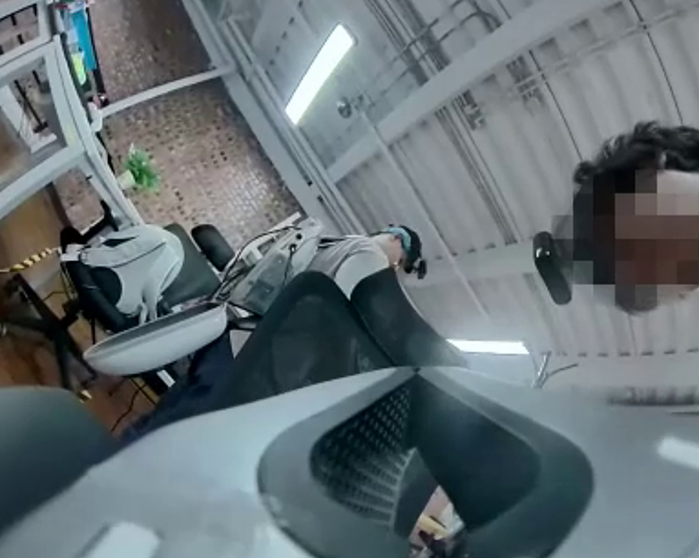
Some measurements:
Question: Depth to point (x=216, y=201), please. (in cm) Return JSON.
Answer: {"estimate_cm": 254.1}

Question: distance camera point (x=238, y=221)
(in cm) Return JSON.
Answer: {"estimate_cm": 262.6}

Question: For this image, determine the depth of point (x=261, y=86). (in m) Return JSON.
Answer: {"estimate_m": 2.477}

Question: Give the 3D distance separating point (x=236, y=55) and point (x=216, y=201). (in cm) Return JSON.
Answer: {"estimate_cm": 168.2}

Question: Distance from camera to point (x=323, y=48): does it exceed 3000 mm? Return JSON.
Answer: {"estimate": false}

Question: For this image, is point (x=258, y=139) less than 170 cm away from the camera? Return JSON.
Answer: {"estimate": false}

